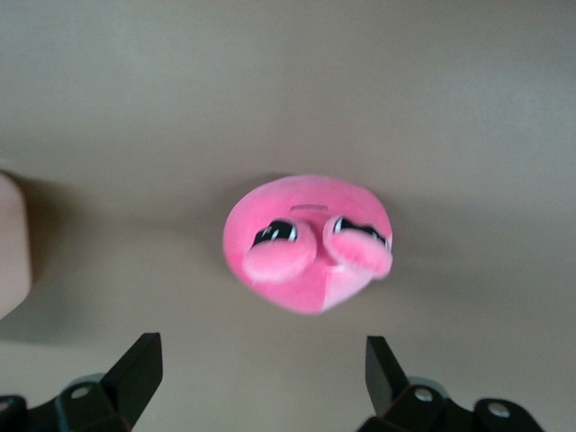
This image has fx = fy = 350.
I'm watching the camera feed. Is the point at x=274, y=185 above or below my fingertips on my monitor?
above

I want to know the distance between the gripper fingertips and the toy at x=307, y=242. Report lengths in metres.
0.114

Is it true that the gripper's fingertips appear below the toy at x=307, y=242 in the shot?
yes

